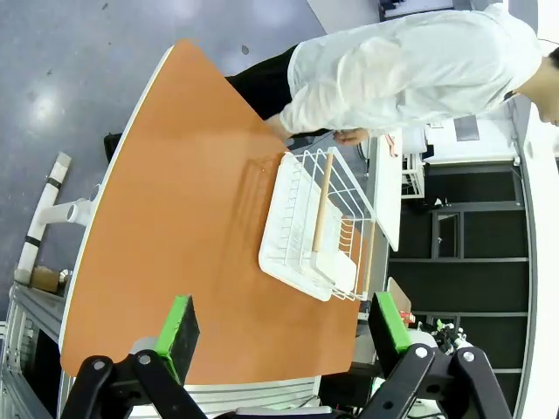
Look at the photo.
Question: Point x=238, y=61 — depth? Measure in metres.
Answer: 2.00

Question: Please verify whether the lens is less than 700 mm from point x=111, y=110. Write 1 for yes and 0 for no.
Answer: 0

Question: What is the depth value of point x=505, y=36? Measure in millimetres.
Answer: 558

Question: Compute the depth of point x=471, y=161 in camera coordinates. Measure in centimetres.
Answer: 467

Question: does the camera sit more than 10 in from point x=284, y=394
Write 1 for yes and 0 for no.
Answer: 1

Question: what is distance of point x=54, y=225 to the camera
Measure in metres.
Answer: 1.00

